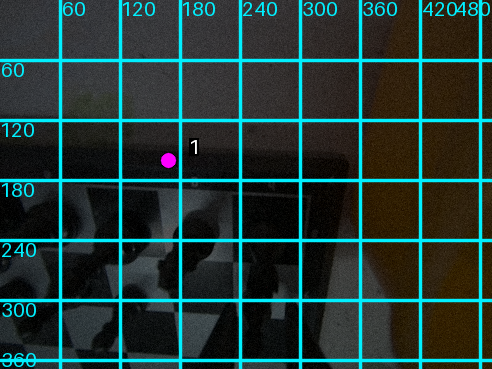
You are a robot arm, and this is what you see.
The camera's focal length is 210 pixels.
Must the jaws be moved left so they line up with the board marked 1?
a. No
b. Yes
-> b
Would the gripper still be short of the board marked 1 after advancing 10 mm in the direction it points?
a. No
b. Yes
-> b
